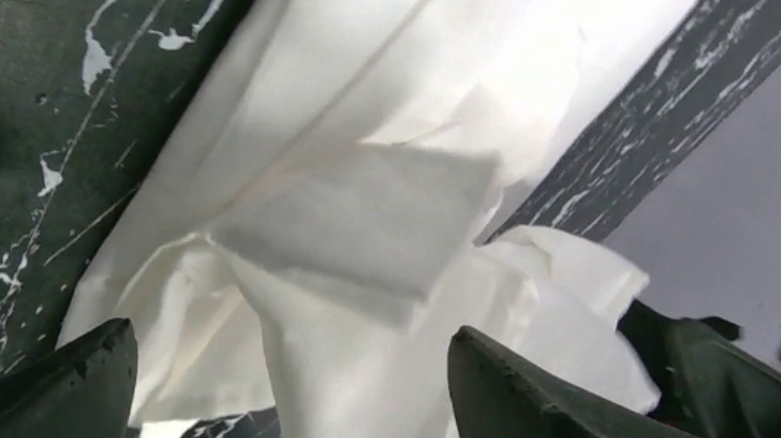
Q1. Does the cloth at (349, 191) lie closer than 3.1 centimeters to the tips of the claw? True or false?
A1. false

